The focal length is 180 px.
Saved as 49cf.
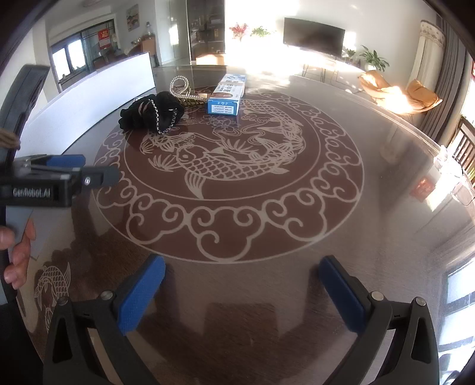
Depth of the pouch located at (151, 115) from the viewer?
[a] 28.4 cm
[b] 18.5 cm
[b]
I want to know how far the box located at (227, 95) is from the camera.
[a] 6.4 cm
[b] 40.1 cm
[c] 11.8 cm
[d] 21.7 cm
[d]
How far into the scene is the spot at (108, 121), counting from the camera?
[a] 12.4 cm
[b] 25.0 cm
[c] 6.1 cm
[b]
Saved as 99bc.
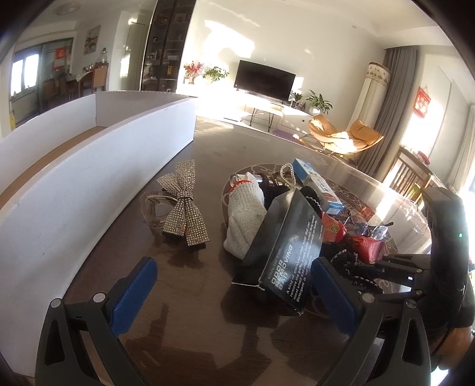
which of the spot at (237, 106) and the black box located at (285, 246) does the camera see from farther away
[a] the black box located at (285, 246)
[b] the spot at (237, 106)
[b]
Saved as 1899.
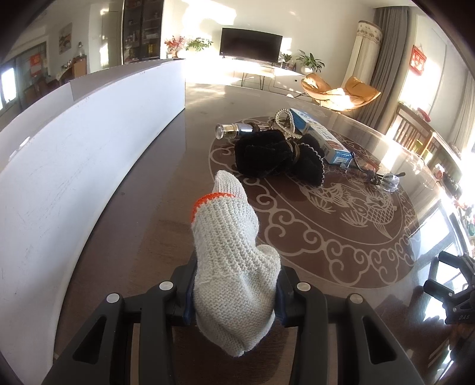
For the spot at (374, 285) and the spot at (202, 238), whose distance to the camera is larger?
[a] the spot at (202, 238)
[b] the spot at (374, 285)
[b]
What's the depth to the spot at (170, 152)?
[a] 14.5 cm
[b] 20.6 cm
[b]
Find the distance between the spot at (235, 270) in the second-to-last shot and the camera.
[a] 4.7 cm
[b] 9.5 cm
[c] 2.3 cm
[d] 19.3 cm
[d]
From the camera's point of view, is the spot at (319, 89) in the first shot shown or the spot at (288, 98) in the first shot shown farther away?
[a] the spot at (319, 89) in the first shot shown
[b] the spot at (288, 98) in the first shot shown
[a]
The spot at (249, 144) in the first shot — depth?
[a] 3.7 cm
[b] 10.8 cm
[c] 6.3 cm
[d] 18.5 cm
[d]
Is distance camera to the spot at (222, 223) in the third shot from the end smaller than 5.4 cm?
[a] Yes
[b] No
[b]
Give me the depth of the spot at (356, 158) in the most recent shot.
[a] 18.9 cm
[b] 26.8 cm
[b]
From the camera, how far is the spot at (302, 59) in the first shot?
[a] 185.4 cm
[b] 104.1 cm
[a]
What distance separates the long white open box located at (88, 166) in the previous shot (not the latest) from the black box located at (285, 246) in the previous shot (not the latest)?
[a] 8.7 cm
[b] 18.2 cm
[b]
